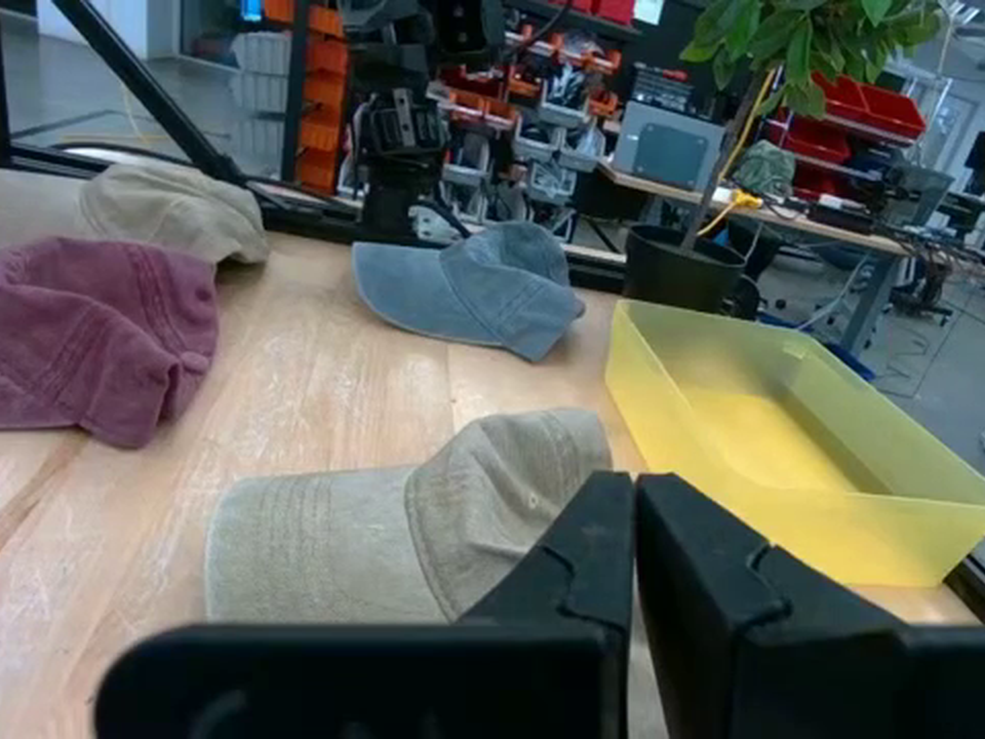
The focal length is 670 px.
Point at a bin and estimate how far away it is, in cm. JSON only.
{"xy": [754, 417], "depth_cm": 56.0}
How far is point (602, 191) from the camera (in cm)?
247.2
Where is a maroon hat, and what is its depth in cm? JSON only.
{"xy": [64, 329], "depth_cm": 32.9}
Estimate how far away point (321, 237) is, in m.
0.69
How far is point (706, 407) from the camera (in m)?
0.55
